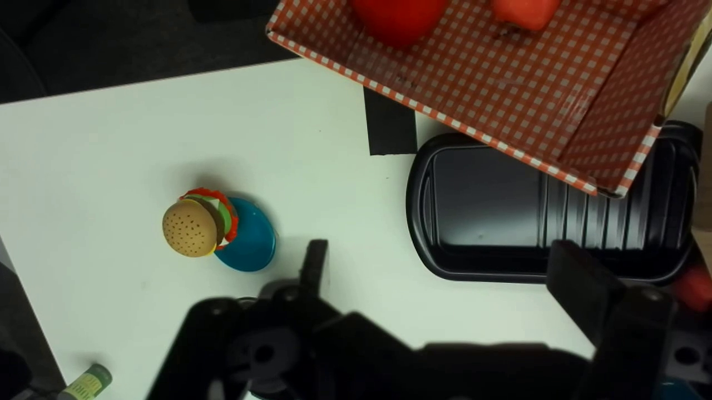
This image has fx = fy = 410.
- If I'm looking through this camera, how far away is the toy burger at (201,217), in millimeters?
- Its depth is about 435 millimeters.
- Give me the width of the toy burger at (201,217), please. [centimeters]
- I'd put it at 7.8 centimeters.
